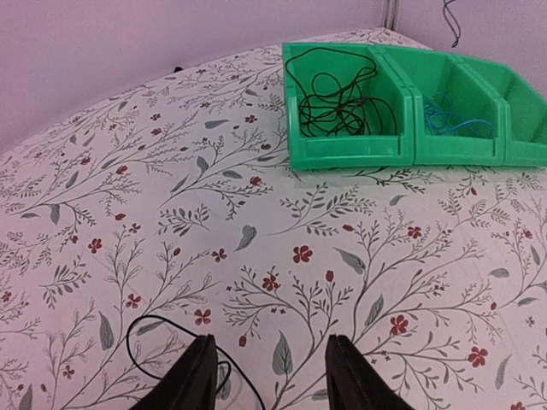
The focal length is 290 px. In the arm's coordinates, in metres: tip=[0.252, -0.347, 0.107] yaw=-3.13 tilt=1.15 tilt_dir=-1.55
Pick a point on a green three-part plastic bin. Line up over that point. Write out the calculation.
Green three-part plastic bin: pixel (485, 90)
Spot straight below the gripper: (276, 377)
Error right in the image ≈ 0.248 m
Error up in the image ≈ 0.242 m
Image right, in the arm's axes = (cos(yaw), sin(yaw)) = (cos(-3.13), sin(-3.13)) = (-1.000, -0.012)
Image up, in the arm's axes = (-sin(yaw), cos(yaw)) = (0.012, -1.000)
Move = error right × image right + error up × image up = 0.248 × (-1.000, -0.012) + 0.242 × (0.012, -1.000) = (-0.245, -0.245) m
New position = tip + move = (0.252, -0.347) + (-0.245, -0.245) = (0.007, -0.592) m
Length of the move = √((-0.245)² + (-0.245)²) = 0.346 m
Lined up already (within 0.02 m)? 0.346 ≥ 0.02, so no
